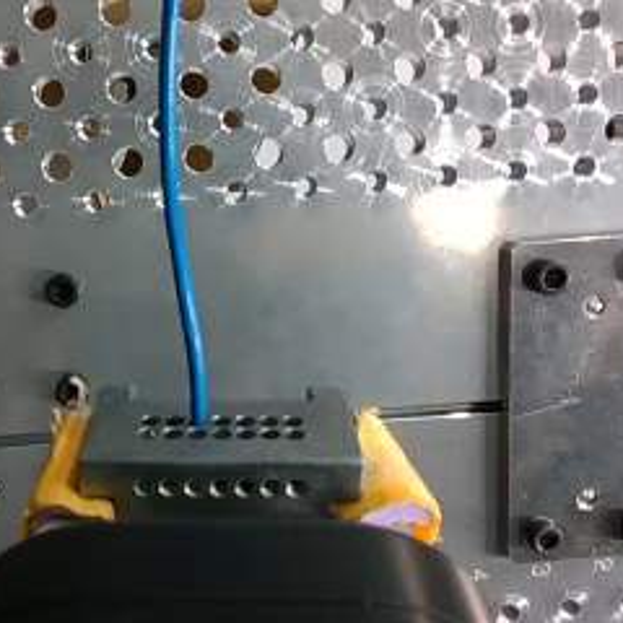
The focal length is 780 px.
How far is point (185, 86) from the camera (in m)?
0.219
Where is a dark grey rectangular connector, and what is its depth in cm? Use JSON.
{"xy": [268, 463], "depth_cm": 10.8}
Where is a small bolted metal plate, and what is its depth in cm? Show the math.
Position in the image: (587, 341)
Opposite edges: (590, 237), (590, 554)
Size in pixels = 554 - 237 = 317 px
Physical size ≈ 9.8 cm
Distance from the camera = focal length · physical size / size in pixels = 780 · 9.8 / 317 = 24.1 cm
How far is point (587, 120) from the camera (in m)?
0.223
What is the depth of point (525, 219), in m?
0.228
